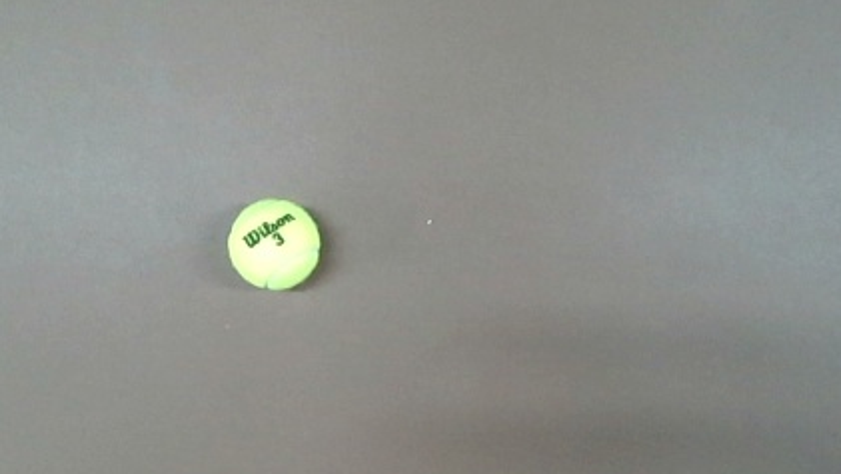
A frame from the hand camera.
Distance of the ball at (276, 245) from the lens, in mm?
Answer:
561 mm
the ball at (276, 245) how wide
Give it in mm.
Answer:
67 mm
